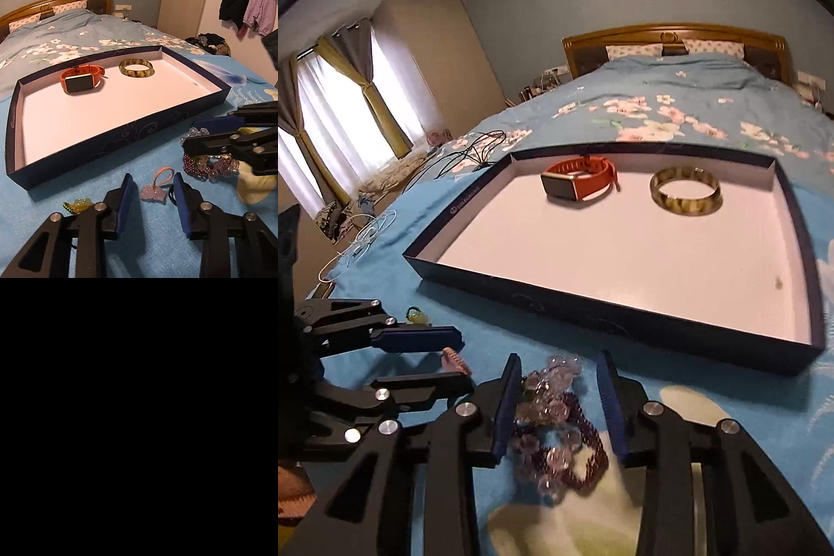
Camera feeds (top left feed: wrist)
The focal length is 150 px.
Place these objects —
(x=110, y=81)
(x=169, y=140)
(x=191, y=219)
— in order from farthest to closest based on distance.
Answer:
(x=110, y=81), (x=169, y=140), (x=191, y=219)

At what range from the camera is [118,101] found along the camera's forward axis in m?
0.199

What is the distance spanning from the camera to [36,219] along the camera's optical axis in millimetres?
97

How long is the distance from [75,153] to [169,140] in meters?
0.097

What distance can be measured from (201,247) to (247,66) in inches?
68.92

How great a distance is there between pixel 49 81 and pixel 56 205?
8.09 inches

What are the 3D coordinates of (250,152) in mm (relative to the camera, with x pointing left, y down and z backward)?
(-73, 9, -82)

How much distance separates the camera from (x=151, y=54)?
29.2cm

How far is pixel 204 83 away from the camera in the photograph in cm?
24.4

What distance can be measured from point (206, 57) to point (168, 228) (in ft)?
1.454

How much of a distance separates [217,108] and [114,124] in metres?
0.155

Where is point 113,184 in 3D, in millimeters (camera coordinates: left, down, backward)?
(22, 40, -128)

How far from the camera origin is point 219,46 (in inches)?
49.20

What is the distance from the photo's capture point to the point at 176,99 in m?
0.212

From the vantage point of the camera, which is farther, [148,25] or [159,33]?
[148,25]

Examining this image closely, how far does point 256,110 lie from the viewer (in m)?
0.124

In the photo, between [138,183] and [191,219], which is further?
[138,183]

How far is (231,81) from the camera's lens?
0.283 m

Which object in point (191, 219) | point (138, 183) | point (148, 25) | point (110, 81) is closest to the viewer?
point (191, 219)

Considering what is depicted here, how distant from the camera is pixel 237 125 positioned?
0.136 m

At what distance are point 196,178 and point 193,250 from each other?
0.069 metres

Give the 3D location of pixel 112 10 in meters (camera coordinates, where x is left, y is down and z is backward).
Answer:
(0.439, -1.854, -1.627)

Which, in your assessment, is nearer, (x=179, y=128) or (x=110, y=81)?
(x=179, y=128)
